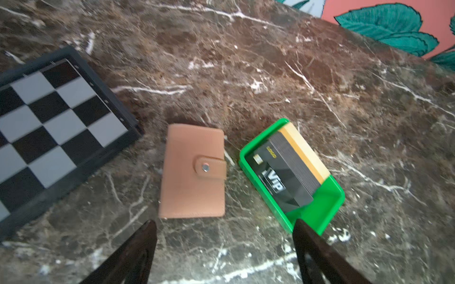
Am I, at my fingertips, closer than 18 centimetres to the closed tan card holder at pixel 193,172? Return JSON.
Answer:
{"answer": true}
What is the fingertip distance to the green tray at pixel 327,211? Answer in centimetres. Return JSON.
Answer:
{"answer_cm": 18.3}
